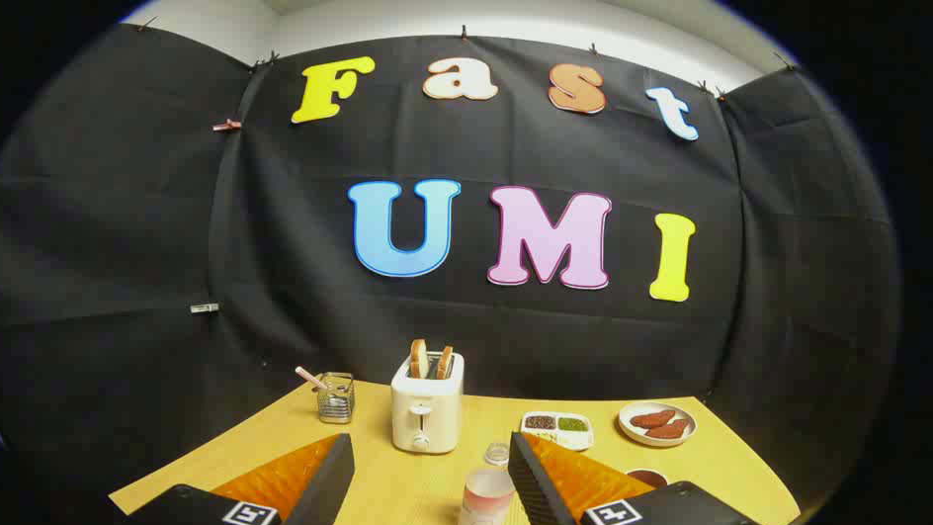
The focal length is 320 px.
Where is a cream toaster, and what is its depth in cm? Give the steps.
Position in the image: (426, 401)
Edges: (391, 403), (461, 403)
Size in pixels = 461 - 391 = 70 px
Physical size ≈ 11.7 cm
Distance from the camera = focal length × physical size / size in pixels = 320 × 11.7 / 70 = 53.5 cm
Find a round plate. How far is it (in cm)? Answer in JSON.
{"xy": [657, 423], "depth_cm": 56.1}
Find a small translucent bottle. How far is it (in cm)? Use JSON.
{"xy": [497, 454], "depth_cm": 30.2}
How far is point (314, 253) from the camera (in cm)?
86.1
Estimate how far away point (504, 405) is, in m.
0.740
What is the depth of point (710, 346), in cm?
81.9
